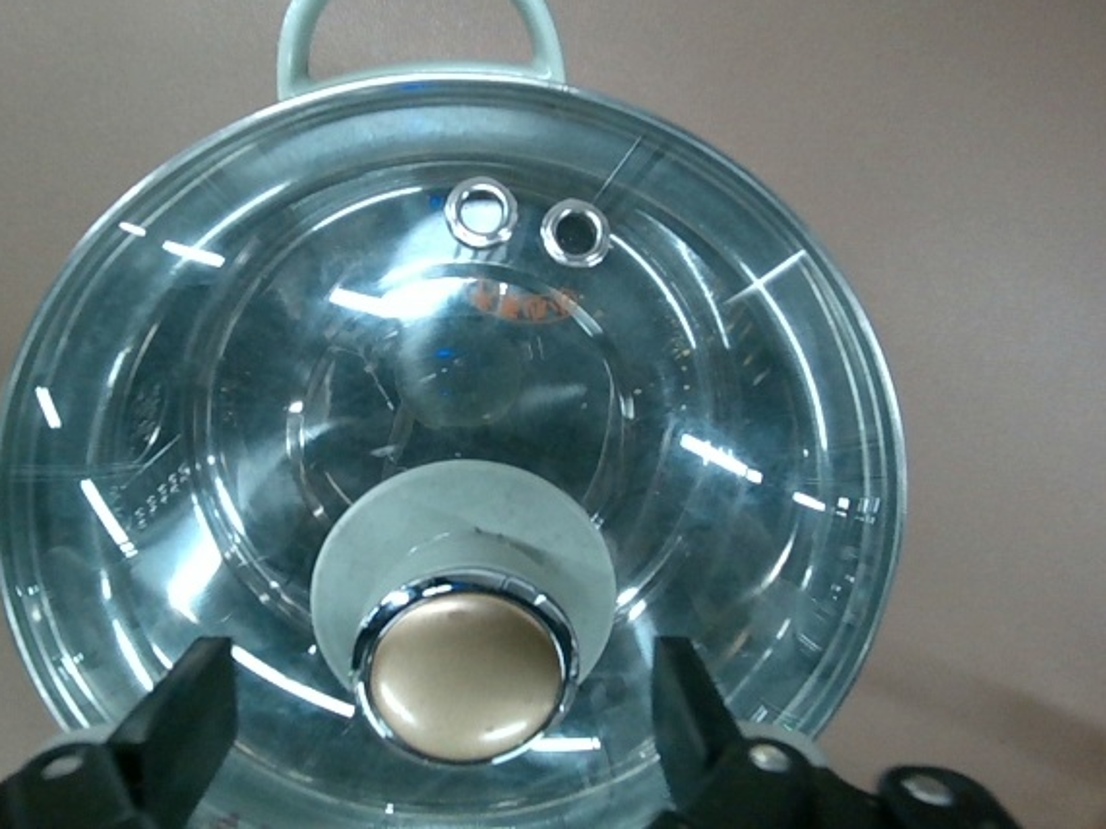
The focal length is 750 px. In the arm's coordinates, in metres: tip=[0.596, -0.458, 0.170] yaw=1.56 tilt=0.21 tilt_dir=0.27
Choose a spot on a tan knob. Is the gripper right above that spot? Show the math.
Tan knob: at (463, 675)
Where the gripper would land: (445, 656)
Gap right in the image ≈ 0.004 m
Gap up in the image ≈ 0.011 m, after correcting for the viewing angle (in raw pixels, the point is below the landing spot)
Image right, in the arm's axes = (cos(yaw), sin(yaw)) = (cos(1.56), sin(1.56)) = (0.011, 1.000)
Image up, in the arm's axes = (-sin(yaw), cos(yaw)) = (-1.000, 0.011)
Move = gap right × image right + gap up × image up = 0.004 × (0.011, 1.000) + 0.011 × (-1.000, 0.011) = (-0.011, 0.004) m
New position = tip + move = (0.596, -0.458) + (-0.011, 0.004) = (0.585, -0.454) m
Distance to move = √((-0.011)² + 0.004²) = 0.012 m
Lined up (within 0.02 m)? 0.012 < 0.02, so yes
